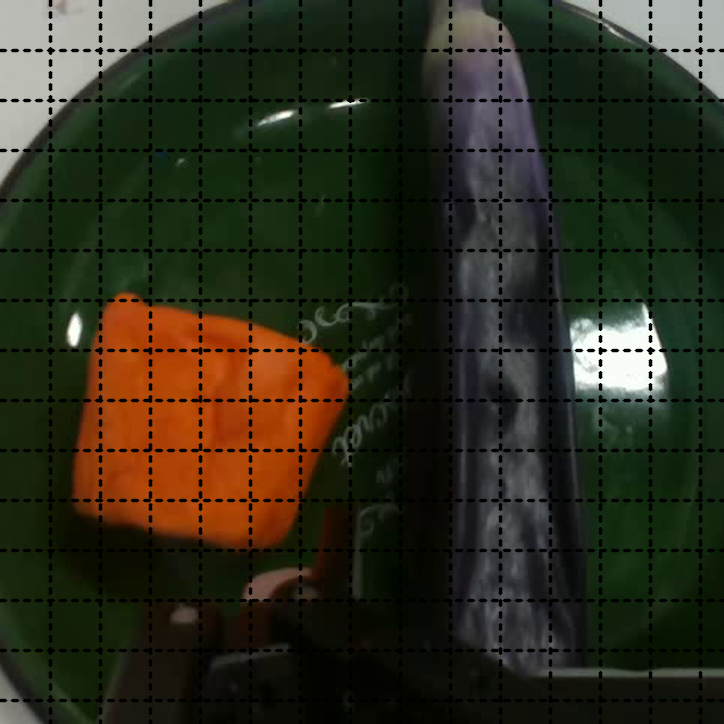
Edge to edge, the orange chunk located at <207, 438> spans 5 cm.
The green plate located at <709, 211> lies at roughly 25 cm from the camera.
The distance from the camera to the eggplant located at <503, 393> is 21 cm.
